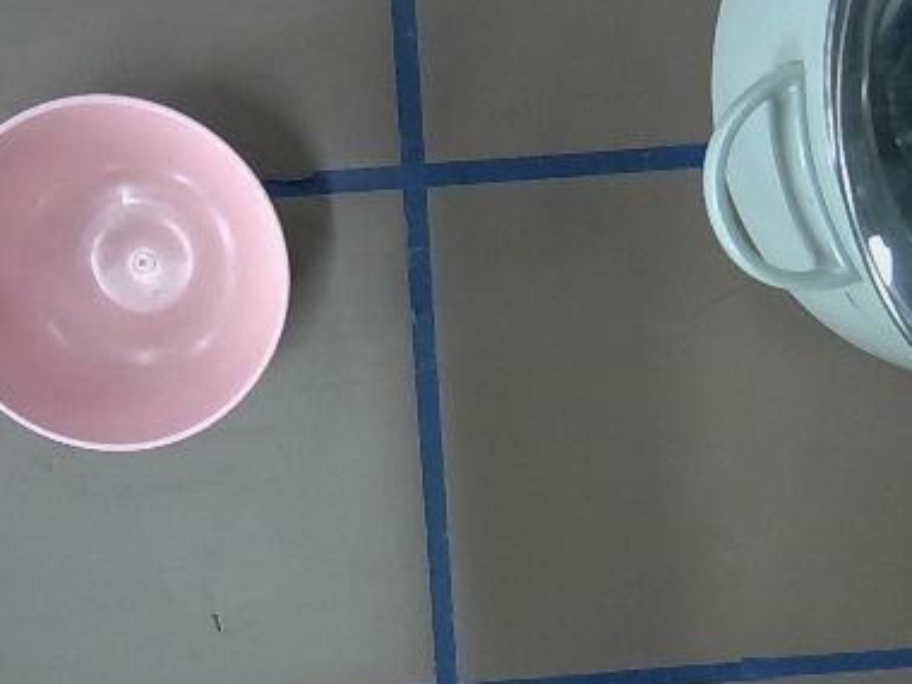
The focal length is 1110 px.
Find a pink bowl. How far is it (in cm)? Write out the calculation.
Position in the image: (106, 255)
Edge pixels: (108, 97), (108, 450)
Size in the image = 450 - 97 = 353 px
Actual size ≈ 13.3 cm
Distance from the camera = focal length · actual size / size in the image = 1110 · 13.3 / 353 = 41.8 cm
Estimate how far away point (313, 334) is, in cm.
47.9
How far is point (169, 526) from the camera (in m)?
0.49
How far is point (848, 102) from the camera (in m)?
0.34
